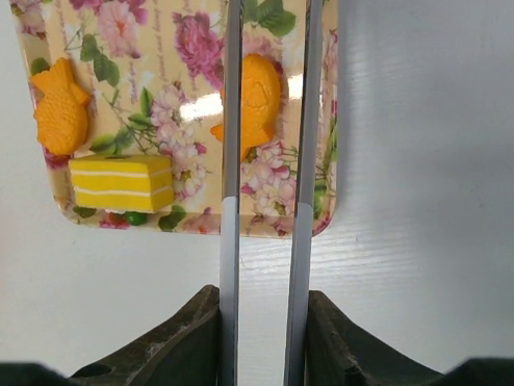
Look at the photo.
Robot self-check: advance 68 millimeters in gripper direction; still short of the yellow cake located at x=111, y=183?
Yep
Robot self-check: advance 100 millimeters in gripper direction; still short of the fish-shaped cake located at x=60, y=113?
Yep
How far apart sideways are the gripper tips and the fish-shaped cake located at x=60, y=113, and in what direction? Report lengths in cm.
left 13.9
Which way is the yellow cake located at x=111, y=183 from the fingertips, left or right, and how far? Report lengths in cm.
left 10.2
